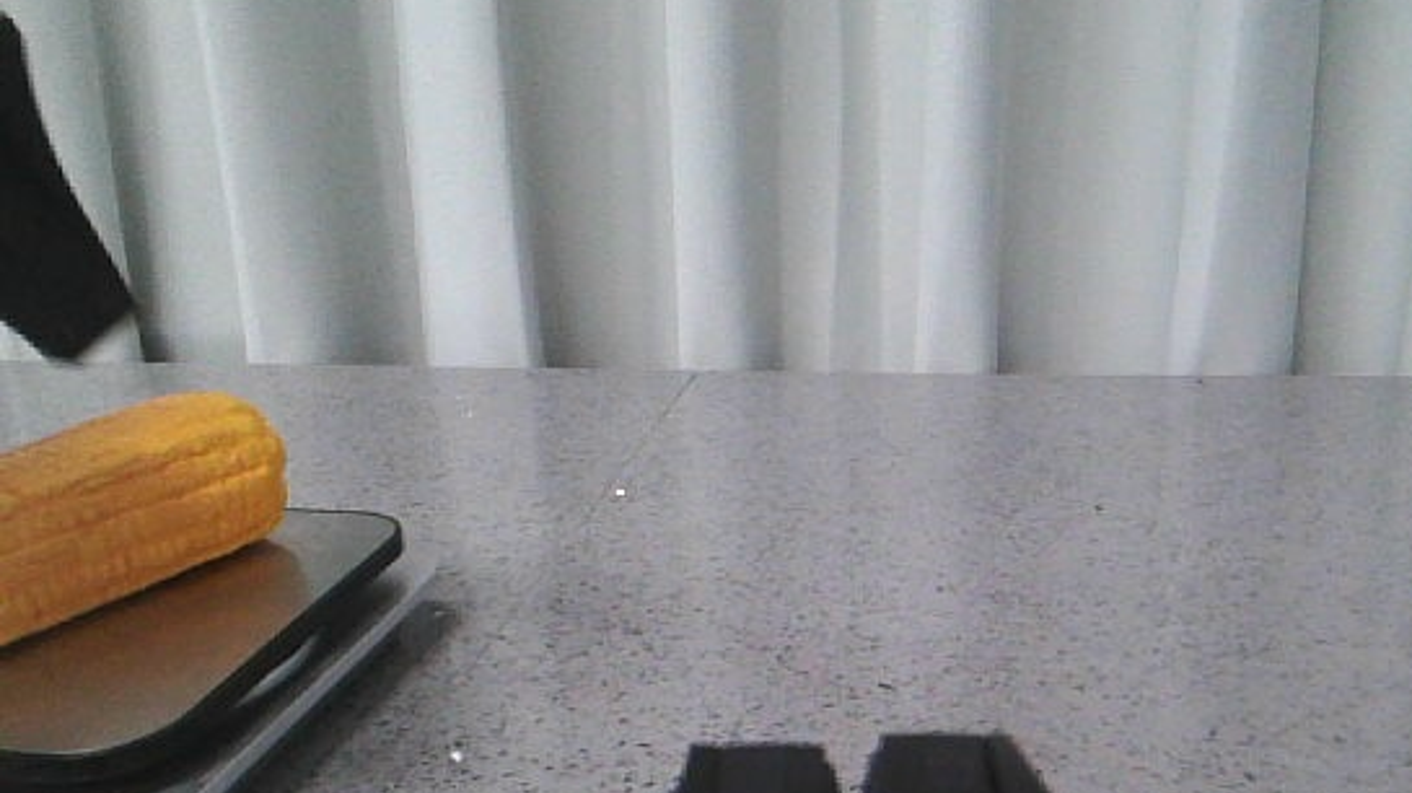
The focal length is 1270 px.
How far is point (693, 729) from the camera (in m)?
0.350
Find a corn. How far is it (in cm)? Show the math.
Location: (141, 493)
Edge pixels: (92, 421), (157, 582)
Apparent size = √((157 − 92)² + (582 − 421)²) = 174 px
Physical size ≈ 4.7 cm
Distance from the camera = focal length × physical size ÷ apparent size = 1270 × 4.7 ÷ 174 = 34.3 cm
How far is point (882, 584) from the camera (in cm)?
44.1
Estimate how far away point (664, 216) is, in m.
0.727
